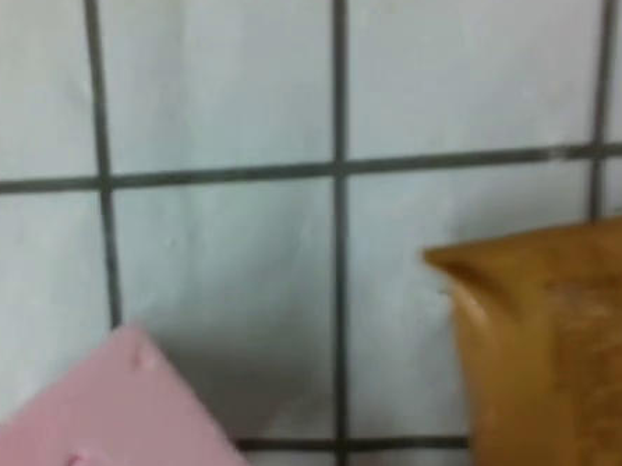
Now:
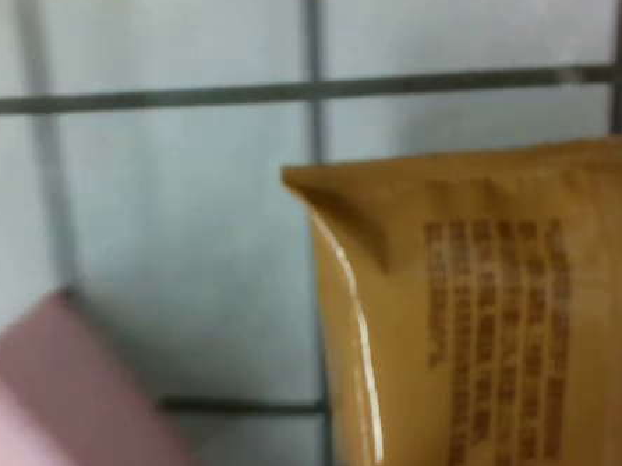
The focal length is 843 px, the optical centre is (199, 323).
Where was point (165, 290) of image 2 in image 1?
[206, 341]
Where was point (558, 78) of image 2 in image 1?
[546, 156]
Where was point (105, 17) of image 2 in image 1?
[158, 108]
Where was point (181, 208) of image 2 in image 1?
[222, 269]
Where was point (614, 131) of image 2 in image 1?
[594, 201]
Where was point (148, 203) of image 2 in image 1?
[192, 264]
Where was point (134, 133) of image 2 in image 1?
[181, 205]
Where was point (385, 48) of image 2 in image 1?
[398, 133]
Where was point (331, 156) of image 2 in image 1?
[353, 223]
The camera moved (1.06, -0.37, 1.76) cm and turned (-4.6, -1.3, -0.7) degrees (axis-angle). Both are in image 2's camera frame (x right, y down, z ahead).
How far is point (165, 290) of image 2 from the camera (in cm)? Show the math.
Same point in image 1: (206, 341)
Lens distortion: small
With the camera's turn undone = (206, 341) rotated by (4.6, 1.3, 0.7) degrees = (225, 273)
Parallax in x = 225 − 165 = 60 px
Pixels from centre = 225 − 199 = 26 px
Depth = (focal length × move right − pixels from centre × move ahead) / parallax = (843 × 1.06 − 26 × 1.76) / 60 = (893.58 − 45.76) / 60 = 847.82 / 60 = 14.1 cm
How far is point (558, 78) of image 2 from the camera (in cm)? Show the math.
Same point in image 1: (546, 156)
Lens distortion: small
With the camera's turn undone = (546, 156) rotated by (4.6, 1.3, 0.7) degrees = (578, 87)
Parallax in x = 578 − 558 = 20 px
Pixels from centre = 578 − 199 = 379 px
Depth = (focal length × move right − pixels from centre × move ahead) / parallax = (843 × 1.06 − 379 × 1.76) / 20 = (893.58 − 667.04) / 20 = 226.54 / 20 = 11.3 cm
